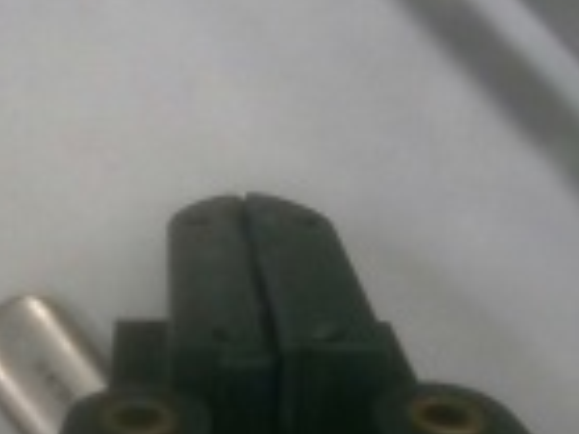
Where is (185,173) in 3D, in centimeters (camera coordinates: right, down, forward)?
(-1.4, -0.6, 11.7)

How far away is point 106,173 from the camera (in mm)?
116

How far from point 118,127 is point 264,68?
2.1cm

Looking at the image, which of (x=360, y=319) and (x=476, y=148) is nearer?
(x=360, y=319)

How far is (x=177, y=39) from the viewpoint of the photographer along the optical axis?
12.2 cm

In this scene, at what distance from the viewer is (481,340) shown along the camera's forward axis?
0.376 ft

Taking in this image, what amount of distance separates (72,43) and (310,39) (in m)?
0.03

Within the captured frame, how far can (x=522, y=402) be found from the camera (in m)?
0.11

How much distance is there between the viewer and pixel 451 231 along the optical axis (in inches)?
4.65

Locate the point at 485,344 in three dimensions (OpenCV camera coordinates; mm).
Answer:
(23, 15, 114)

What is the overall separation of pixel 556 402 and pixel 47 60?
0.254 ft

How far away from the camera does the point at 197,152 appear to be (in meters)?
0.12

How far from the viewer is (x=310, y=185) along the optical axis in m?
0.12

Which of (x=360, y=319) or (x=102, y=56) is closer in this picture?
(x=360, y=319)

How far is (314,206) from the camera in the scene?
0.12 metres

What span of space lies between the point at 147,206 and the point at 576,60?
0.06 metres

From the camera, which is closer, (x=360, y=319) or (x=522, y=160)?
(x=360, y=319)

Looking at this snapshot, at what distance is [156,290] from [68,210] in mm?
16

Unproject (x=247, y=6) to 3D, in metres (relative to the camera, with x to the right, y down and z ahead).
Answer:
(-0.006, -0.029, 0.124)

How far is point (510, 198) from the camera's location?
120mm

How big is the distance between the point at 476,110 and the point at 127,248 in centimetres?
4.9
